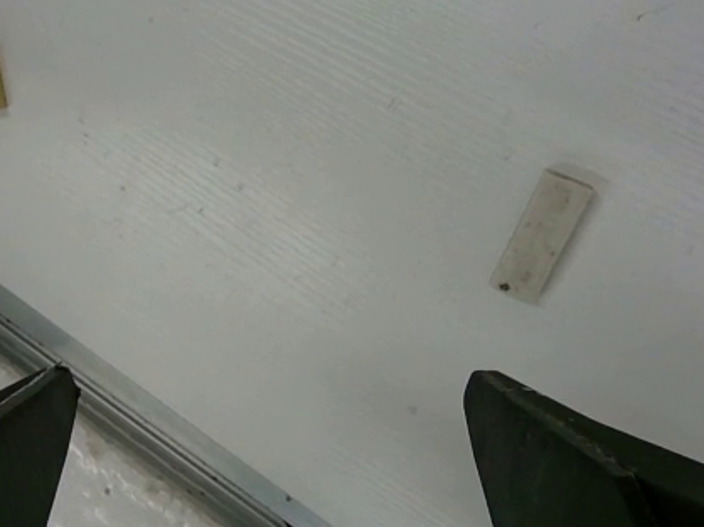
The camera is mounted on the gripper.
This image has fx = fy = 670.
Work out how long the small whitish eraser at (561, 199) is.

Approximately 5 centimetres.

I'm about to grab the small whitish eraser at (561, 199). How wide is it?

Approximately 2 centimetres.

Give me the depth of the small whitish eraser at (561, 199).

Approximately 27 centimetres.

